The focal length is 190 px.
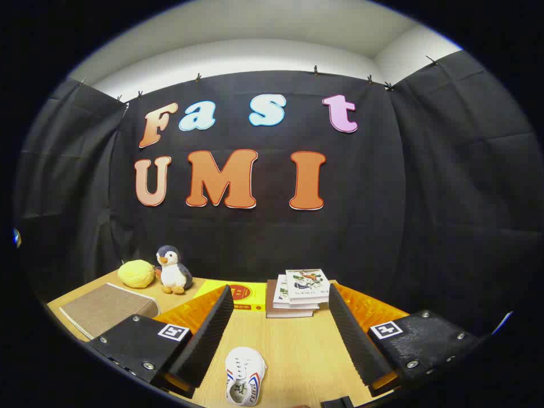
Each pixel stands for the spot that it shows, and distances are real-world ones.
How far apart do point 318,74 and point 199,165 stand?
3.151ft

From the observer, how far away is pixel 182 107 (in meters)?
0.907

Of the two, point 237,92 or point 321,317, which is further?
point 237,92

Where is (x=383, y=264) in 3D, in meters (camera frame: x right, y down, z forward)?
(0.580, 0.356, 0.793)

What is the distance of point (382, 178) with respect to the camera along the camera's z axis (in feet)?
2.662

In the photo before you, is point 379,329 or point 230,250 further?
point 230,250

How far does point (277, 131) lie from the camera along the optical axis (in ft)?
2.804

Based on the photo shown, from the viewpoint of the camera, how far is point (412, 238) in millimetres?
755

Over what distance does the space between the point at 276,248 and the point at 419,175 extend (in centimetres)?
87.2

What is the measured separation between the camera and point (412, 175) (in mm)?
778

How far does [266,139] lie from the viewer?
85.5cm

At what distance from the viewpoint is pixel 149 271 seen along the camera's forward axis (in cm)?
62.2

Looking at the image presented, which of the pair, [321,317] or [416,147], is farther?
[416,147]

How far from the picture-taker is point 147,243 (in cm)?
92.5

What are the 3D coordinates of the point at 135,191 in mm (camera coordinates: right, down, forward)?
(-860, -98, 935)

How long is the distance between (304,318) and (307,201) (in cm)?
57.0

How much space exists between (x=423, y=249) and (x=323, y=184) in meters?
0.677
